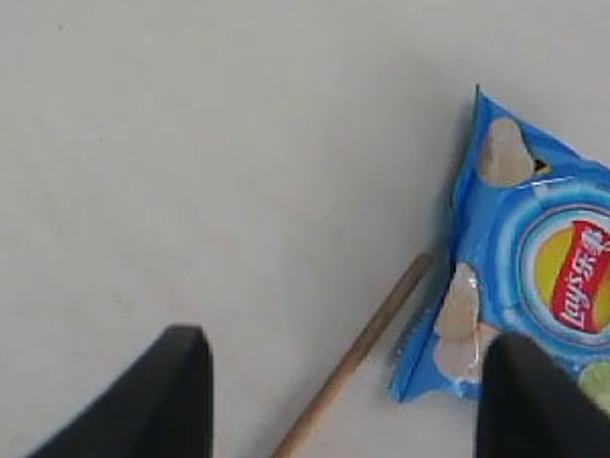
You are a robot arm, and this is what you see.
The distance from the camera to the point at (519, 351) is 0.11m.
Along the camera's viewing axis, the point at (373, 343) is 0.38m out.
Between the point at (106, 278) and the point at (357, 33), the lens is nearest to the point at (106, 278).
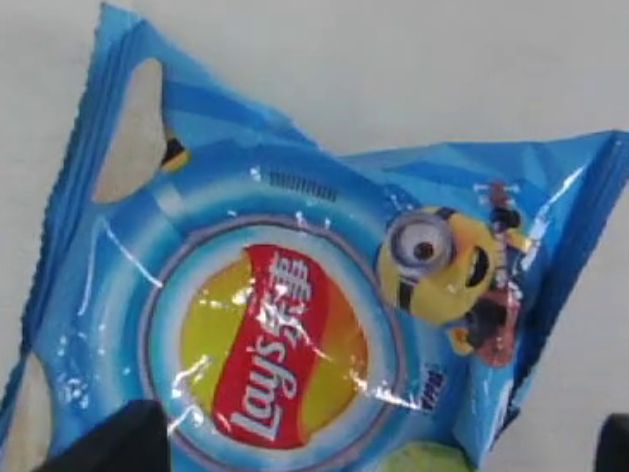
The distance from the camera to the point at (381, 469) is 0.15m.
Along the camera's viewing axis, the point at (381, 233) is 0.15m out.
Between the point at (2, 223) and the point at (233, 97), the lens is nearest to the point at (233, 97).
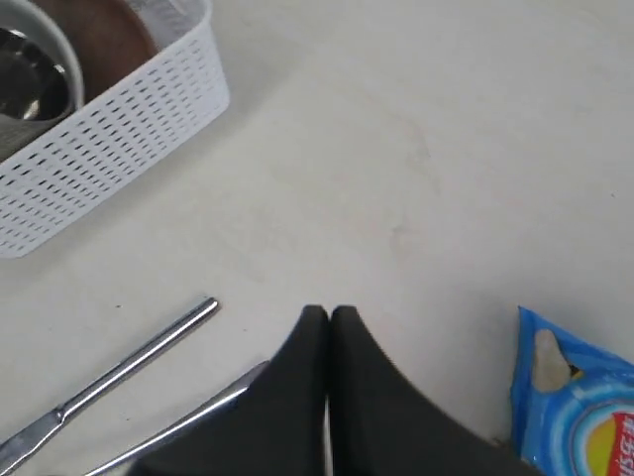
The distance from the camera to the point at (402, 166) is 0.34m.
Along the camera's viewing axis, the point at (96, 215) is 0.34m out.
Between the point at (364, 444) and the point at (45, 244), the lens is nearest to the point at (364, 444).
